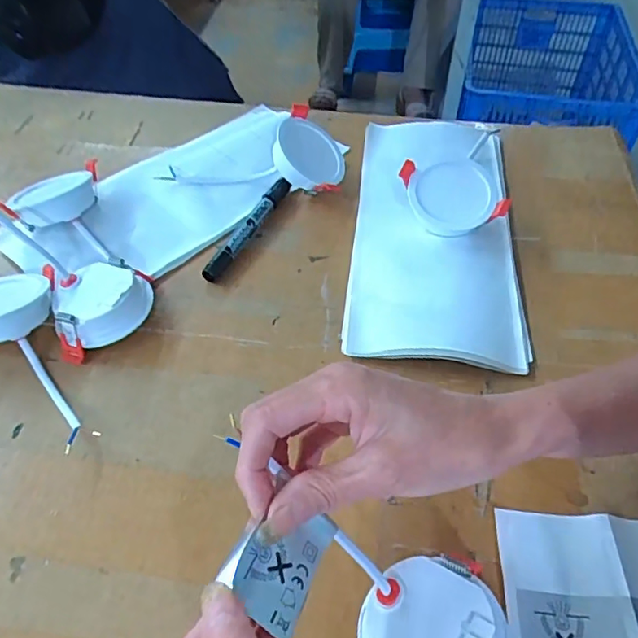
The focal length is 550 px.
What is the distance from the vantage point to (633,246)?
1.550ft

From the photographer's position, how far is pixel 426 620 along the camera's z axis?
10.25 inches

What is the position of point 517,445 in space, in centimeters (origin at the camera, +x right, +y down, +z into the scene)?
(9.1, 5.8, 25.0)

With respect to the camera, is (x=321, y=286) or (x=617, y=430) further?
(x=321, y=286)

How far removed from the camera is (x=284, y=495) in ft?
0.76

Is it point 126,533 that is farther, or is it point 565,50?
point 565,50

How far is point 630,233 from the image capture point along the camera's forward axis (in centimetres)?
48.5

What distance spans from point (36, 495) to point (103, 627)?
91 mm

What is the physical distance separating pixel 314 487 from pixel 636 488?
0.22 m

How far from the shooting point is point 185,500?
1.073 feet

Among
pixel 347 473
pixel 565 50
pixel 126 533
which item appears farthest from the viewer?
pixel 565 50

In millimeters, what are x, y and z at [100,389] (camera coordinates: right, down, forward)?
(-151, 49, 378)

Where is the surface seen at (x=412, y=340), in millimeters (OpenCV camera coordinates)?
(66, 15, 386)

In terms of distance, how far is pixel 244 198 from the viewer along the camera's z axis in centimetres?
50.8

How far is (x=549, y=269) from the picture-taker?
0.46 metres

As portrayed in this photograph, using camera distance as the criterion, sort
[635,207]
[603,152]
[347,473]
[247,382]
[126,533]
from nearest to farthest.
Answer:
[347,473] → [126,533] → [247,382] → [635,207] → [603,152]

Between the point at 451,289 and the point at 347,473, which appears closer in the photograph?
the point at 347,473

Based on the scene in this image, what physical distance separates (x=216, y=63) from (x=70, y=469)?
1.36 metres

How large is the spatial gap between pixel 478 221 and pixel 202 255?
0.760 ft

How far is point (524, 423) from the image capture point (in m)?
0.25

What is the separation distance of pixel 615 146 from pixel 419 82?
138.5 centimetres

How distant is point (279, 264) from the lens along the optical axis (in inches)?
18.32

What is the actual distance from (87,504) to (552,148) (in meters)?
0.53
